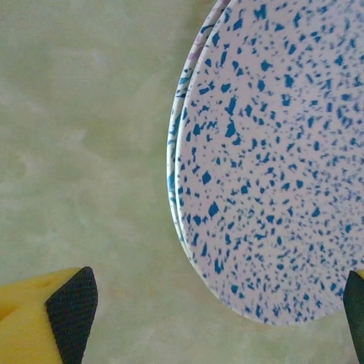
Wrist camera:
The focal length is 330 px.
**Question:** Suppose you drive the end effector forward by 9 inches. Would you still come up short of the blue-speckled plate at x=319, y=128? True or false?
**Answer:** False

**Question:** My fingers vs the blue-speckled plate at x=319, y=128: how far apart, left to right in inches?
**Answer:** 2.3 inches to the right

